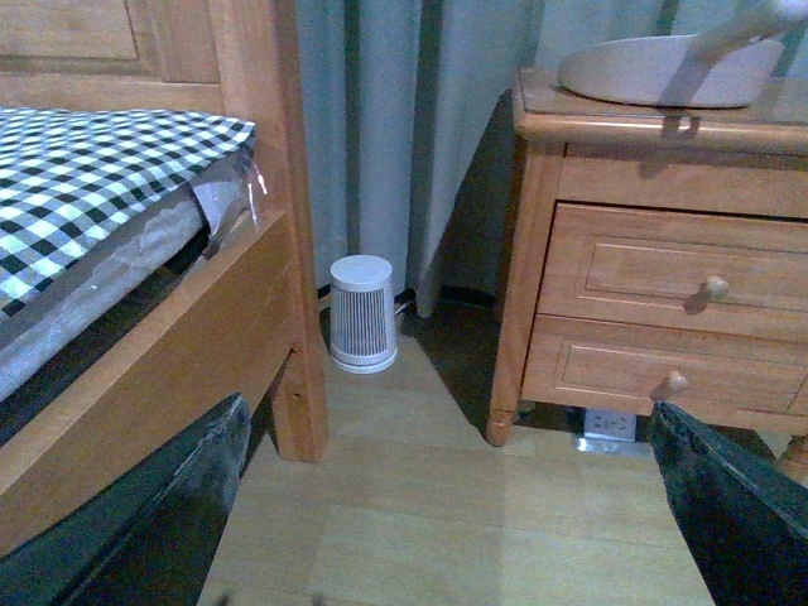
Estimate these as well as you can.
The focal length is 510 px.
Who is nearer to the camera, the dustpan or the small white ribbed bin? dustpan
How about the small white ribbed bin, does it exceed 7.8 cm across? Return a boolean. true
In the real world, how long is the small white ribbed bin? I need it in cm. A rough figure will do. 21
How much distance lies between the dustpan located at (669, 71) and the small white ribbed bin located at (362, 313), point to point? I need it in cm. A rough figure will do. 56
